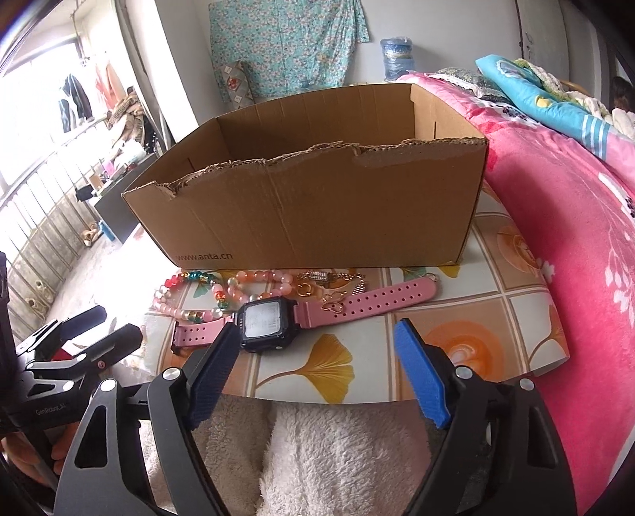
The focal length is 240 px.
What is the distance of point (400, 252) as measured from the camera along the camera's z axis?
0.609ft

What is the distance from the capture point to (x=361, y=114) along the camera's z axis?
11.40 inches

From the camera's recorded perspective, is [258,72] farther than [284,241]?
Yes

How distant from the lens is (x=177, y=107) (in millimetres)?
1349

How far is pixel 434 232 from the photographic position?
165 mm

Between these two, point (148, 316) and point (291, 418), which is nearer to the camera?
point (291, 418)

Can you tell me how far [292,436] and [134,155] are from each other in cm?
189.5

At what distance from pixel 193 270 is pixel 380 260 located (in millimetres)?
198

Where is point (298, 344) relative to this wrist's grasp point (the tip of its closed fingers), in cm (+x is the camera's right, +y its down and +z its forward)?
(-1.3, 2.3, 4.2)

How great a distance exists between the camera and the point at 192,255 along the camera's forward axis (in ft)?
0.751

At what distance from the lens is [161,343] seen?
0.193 meters

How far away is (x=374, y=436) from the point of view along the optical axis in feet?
0.468

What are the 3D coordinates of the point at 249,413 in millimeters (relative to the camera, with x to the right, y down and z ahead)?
(-63, 145, 196)

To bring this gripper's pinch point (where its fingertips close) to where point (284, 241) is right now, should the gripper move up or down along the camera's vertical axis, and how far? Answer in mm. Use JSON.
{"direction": "up", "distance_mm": 54}

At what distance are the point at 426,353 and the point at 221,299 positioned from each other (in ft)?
0.577

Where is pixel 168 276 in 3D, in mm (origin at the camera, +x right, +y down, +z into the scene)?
(-176, 16, 255)

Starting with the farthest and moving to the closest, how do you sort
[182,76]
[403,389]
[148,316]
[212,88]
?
1. [212,88]
2. [182,76]
3. [148,316]
4. [403,389]

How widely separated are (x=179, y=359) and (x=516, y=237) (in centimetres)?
34.3

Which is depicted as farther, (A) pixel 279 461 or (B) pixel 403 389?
(A) pixel 279 461

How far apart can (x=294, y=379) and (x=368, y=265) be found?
0.110 metres

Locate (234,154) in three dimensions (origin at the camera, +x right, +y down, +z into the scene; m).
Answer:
(-0.133, -0.177, 0.359)

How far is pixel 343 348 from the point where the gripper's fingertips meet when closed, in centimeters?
4.5

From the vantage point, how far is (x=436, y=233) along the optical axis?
0.165 meters

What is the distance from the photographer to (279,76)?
162.3cm

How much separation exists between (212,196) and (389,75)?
2037 mm

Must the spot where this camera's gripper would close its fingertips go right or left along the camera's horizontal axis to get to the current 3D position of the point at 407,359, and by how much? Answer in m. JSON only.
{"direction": "right", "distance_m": 0.038}

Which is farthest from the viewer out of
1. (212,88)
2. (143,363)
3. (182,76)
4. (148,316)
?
(212,88)
